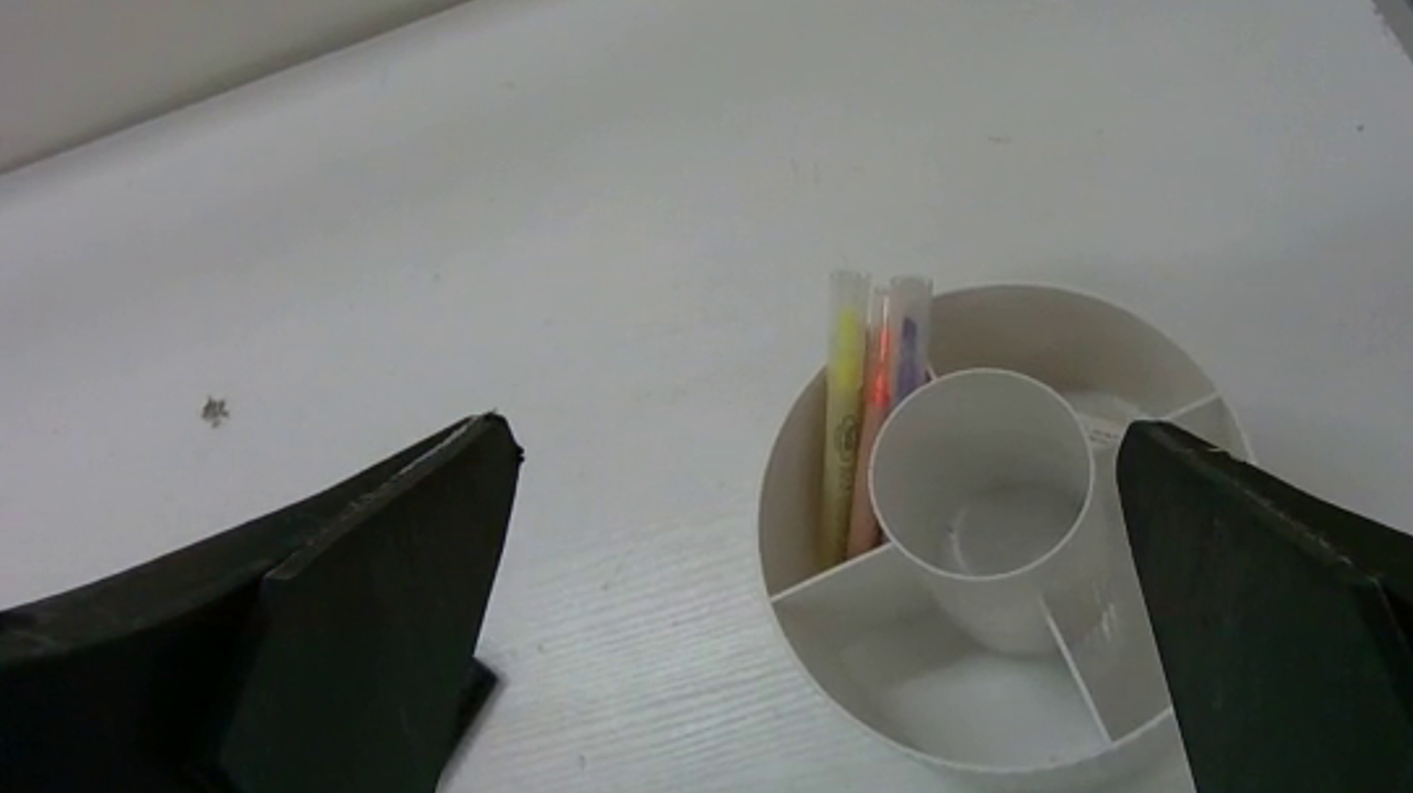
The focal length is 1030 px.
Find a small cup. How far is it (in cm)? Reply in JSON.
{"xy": [989, 499], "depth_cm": 36.9}
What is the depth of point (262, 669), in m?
0.09
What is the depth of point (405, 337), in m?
0.53
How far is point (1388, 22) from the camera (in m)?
0.46
